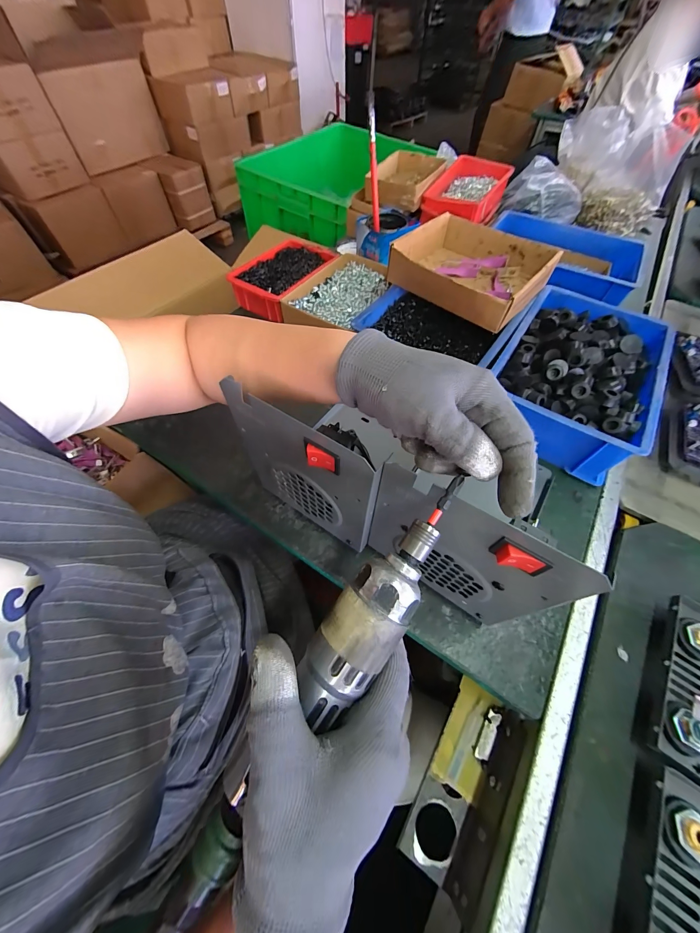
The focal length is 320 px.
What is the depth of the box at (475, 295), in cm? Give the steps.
Opposite edges: (391, 246), (538, 294)
True size ≈ 25.3 cm
Size in the image = √((538 − 391)² + (294 − 246)²) = 155 px
Distance from the camera = focal length × true size ÷ size in the image = 320 × 25.3 ÷ 155 = 52.2 cm
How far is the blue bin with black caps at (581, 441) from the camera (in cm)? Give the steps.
Opposite edges: (605, 303), (554, 466)
True size ≈ 26.3 cm
Size in the image = √((605 − 554)² + (466 − 303)²) = 171 px
Distance from the camera = focal length × true size ÷ size in the image = 320 × 26.3 ÷ 171 = 49.2 cm
